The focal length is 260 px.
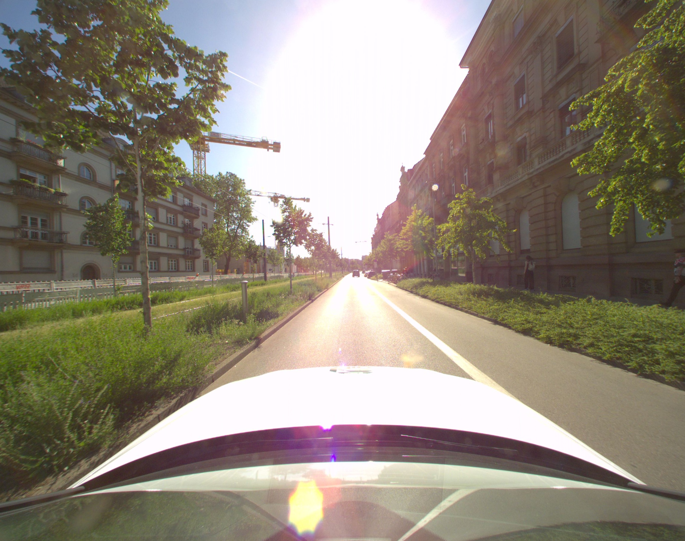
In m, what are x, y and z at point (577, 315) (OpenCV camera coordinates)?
(5.03, 1.01, 5.59)

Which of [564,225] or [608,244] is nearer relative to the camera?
[608,244]

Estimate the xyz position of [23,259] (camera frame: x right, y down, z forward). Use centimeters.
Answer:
(-2468, -72, 1957)

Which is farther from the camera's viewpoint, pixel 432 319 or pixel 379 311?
pixel 379 311

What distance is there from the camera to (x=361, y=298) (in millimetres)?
14326

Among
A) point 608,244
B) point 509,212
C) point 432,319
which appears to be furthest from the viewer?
point 509,212

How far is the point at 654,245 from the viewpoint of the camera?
9136mm

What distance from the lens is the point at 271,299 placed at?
36.2 feet

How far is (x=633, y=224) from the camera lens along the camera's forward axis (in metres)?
9.93

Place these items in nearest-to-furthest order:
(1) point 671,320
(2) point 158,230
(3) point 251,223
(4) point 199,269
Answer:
(1) point 671,320 → (2) point 158,230 → (4) point 199,269 → (3) point 251,223

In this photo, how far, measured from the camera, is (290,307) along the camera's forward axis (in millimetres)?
10063

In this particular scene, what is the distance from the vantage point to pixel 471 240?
1352 cm

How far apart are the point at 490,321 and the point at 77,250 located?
3293 cm

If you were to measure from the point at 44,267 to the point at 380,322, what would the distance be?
2896 cm

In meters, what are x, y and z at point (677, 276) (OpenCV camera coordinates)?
(9.55, 0.23, 7.41)

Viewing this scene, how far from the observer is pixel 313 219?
1380cm

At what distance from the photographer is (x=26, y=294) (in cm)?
1096

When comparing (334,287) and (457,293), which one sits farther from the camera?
(334,287)

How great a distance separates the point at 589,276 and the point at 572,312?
770 cm

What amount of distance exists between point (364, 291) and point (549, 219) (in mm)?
11920

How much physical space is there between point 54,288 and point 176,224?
995 inches

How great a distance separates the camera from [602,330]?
4747mm

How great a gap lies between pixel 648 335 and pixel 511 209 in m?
15.0
